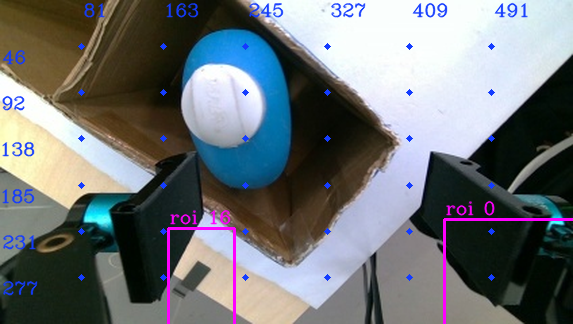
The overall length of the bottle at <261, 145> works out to 8.0 cm.
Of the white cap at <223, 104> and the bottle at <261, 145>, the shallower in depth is the white cap.
